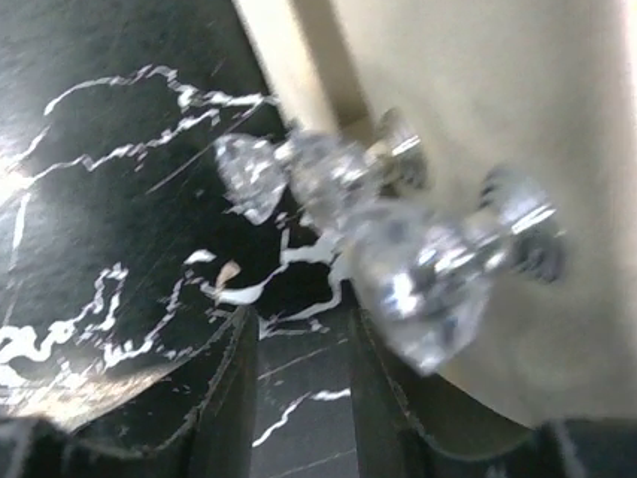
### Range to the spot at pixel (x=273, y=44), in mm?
approx. 131 mm

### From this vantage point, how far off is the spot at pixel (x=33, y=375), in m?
approx. 0.139 m

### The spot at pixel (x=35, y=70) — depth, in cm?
approx. 12.1 cm

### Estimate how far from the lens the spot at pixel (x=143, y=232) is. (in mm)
approx. 138 mm

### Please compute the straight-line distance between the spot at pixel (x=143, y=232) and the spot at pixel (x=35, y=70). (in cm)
approx. 4.2 cm

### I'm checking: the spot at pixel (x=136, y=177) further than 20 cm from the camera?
no

